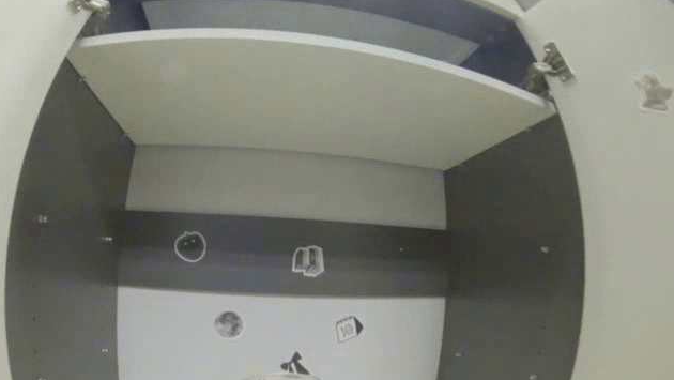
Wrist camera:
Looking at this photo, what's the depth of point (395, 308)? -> 50.2 centimeters.
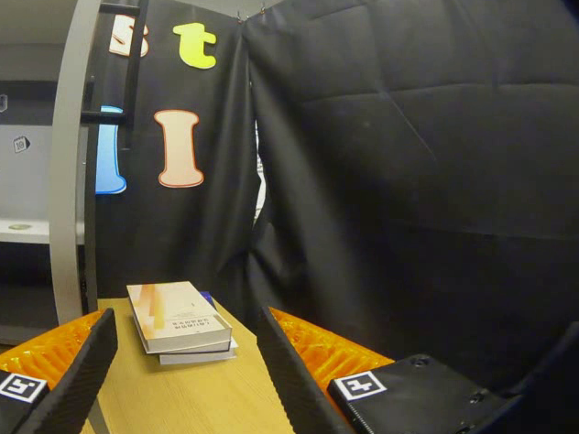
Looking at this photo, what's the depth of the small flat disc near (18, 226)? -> 28.5 centimeters.
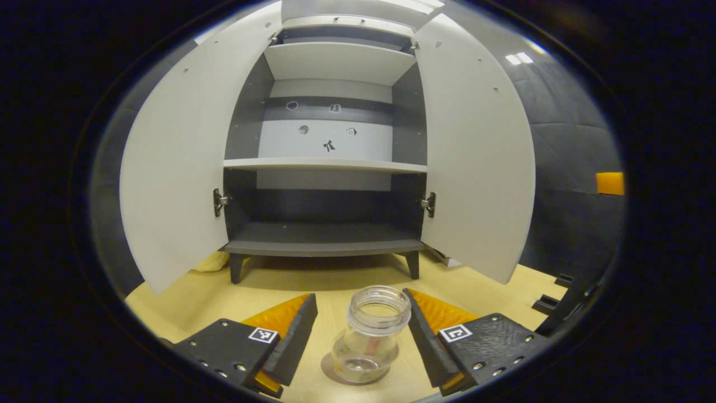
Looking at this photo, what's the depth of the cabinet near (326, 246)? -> 41.2 centimeters.
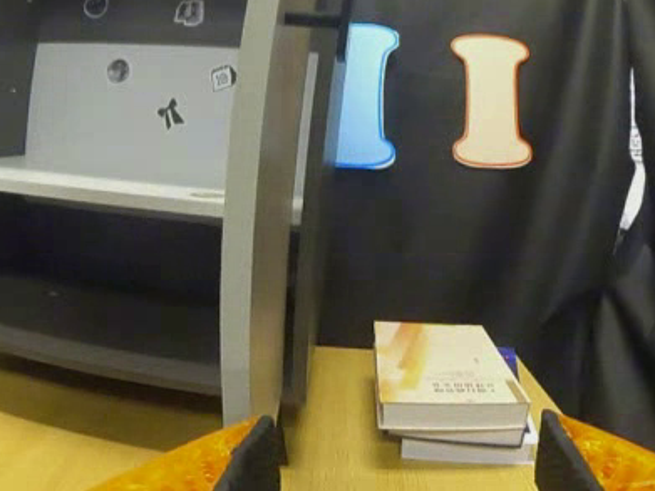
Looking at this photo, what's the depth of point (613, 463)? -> 10.9 centimeters.
